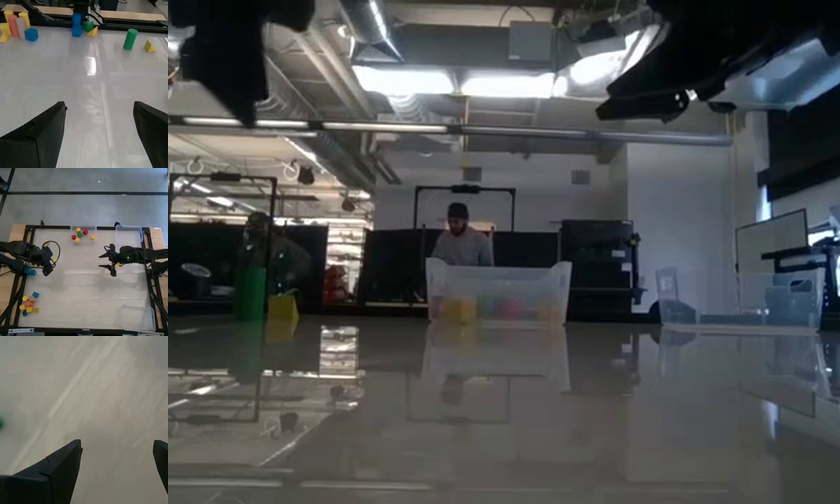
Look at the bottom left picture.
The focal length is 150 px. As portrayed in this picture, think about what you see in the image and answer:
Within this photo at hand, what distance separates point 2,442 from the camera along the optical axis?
28.0 centimetres

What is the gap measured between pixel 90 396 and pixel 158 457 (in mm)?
207

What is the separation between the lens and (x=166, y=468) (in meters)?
0.081

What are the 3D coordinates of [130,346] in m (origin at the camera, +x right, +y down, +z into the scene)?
(0.093, -0.145, 0.290)

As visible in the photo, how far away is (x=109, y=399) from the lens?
0.284 m

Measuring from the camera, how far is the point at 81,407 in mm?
284

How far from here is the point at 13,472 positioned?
0.278m

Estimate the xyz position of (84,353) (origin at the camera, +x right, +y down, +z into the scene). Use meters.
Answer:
(0.001, -0.127, 0.289)

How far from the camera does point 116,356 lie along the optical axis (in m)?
0.289

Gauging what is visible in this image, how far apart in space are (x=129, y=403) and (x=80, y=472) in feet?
0.518

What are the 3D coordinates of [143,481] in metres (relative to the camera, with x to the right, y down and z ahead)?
(0.112, 0.117, 0.275)

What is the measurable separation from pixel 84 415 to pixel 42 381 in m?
0.098

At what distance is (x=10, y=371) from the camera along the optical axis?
0.287 meters

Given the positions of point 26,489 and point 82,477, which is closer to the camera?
point 26,489

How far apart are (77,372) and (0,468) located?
22.0 centimetres

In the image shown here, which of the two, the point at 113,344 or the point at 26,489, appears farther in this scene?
the point at 113,344

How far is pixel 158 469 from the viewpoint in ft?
0.302

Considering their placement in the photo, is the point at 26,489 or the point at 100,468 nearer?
the point at 26,489

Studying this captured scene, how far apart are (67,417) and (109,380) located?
0.349 feet

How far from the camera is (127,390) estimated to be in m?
0.285

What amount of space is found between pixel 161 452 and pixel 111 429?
0.636 feet
